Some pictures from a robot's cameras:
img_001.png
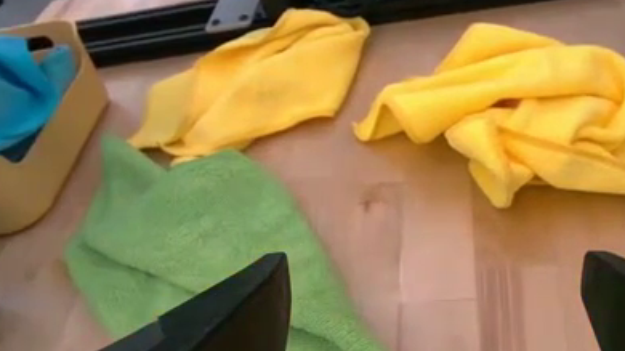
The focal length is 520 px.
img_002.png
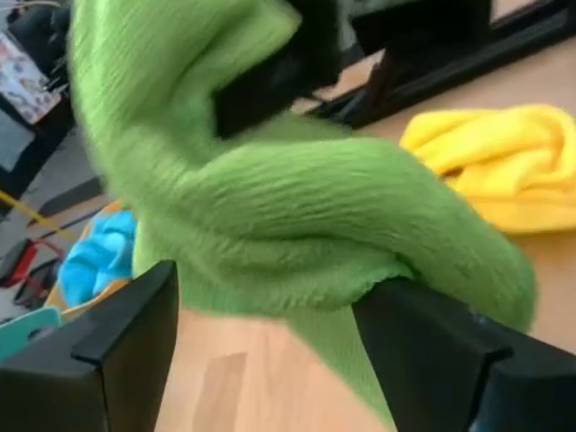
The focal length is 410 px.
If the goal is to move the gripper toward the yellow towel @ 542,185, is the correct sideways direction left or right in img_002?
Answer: Right
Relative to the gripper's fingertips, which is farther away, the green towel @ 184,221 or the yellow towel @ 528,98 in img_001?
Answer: The green towel
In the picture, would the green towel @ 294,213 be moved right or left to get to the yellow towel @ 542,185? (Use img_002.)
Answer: Right
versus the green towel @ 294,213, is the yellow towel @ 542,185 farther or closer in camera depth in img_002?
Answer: Farther
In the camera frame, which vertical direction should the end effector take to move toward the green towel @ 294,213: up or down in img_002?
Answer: Up
